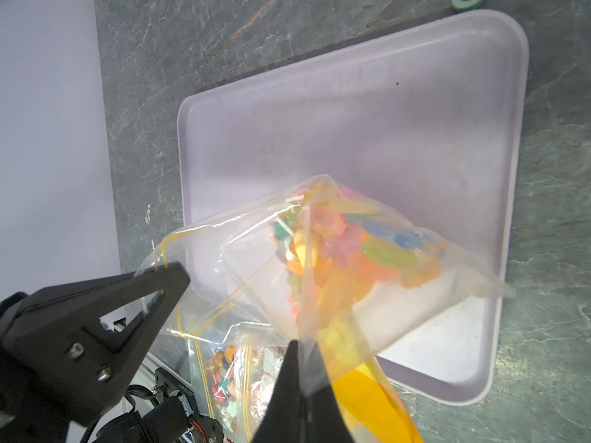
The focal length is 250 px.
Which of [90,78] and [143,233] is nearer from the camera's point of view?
[143,233]

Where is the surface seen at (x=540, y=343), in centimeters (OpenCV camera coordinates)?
(17.0, 7.9, 17.2)

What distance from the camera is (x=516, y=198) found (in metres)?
0.17

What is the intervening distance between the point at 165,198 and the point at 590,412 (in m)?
0.51

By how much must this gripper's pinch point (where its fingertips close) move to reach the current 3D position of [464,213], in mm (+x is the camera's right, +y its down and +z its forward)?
(125, -54, 88)

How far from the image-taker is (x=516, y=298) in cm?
17.5

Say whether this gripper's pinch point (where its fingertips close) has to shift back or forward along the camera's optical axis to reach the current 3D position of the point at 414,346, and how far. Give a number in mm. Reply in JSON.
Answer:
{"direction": "forward", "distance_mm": 121}

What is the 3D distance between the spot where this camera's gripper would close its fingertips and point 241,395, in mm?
317

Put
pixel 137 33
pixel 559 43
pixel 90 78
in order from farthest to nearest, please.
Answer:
pixel 90 78, pixel 137 33, pixel 559 43

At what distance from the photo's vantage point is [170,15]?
357mm

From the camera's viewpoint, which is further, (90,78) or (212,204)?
(90,78)

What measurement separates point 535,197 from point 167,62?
461mm

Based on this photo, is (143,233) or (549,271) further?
(143,233)

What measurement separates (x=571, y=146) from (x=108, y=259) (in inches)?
29.89

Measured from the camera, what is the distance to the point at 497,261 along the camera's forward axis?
17.7 centimetres

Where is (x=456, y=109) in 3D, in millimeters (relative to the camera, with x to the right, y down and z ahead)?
(118, -77, 179)

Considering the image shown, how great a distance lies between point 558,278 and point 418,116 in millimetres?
140

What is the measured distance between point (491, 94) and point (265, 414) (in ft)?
0.71

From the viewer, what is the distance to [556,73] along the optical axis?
151 mm

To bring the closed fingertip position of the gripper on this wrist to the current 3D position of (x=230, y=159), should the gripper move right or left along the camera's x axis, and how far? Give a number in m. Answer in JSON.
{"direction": "left", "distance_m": 0.084}

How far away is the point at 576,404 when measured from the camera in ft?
0.54

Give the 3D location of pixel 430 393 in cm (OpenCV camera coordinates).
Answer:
(11.6, 13.7, 21.4)

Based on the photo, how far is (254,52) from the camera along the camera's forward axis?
0.28 meters

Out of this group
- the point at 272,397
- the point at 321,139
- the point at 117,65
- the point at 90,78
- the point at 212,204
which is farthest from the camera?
the point at 90,78

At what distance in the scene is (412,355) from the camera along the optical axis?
22.0cm

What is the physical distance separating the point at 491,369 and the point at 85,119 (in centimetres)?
74.8

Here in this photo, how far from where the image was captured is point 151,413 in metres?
0.43
